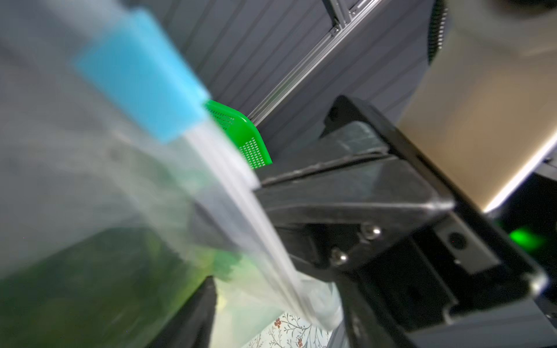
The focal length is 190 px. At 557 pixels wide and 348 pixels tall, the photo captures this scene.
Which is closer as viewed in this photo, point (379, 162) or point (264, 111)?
point (379, 162)

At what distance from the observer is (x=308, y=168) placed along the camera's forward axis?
7.0cm

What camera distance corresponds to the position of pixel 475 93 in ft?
0.220

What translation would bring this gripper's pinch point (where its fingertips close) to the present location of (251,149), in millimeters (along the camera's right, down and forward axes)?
(-80, -119, 479)

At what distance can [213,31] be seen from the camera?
45.0 centimetres

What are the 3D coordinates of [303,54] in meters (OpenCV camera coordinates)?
(0.082, -0.372, 0.650)

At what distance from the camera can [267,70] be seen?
0.637 m

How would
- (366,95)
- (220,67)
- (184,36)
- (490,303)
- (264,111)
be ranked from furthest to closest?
(264,111) → (366,95) → (220,67) → (184,36) → (490,303)

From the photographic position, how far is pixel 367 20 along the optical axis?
0.584 meters

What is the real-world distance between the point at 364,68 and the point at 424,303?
65.8cm

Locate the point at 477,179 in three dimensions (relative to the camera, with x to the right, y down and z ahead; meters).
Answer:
(0.077, 0.002, 0.076)

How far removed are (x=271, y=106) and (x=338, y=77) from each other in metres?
0.261

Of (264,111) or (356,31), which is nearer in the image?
(356,31)

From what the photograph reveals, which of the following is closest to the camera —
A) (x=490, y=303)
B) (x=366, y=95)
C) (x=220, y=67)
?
(x=490, y=303)

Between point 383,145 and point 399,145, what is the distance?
0.037 feet

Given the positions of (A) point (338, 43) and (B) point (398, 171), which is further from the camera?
(A) point (338, 43)

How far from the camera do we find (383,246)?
0.257ft

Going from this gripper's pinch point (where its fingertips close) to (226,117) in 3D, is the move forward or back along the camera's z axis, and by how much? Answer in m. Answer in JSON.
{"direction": "forward", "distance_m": 0.434}

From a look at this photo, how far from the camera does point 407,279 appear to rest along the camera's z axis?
0.083 metres

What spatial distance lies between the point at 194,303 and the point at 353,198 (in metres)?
0.069

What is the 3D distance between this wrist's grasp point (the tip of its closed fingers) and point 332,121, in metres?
0.087

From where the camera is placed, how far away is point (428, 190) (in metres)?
0.067

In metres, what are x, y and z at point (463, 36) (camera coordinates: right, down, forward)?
(0.060, -0.042, 0.064)

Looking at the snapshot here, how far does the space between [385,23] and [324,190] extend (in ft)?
2.316

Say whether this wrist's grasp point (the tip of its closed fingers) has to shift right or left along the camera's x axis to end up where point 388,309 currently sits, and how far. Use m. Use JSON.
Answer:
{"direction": "right", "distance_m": 0.050}

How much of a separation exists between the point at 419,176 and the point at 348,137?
0.093 ft

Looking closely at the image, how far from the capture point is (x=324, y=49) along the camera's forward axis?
636mm
